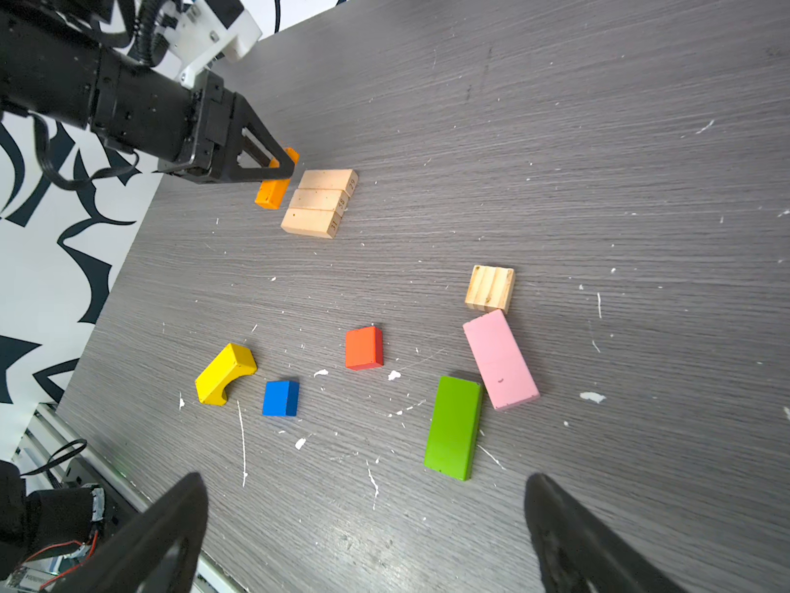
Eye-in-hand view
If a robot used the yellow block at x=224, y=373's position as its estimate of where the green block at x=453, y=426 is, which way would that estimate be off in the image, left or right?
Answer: Left
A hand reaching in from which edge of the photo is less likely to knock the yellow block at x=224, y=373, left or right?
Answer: Right
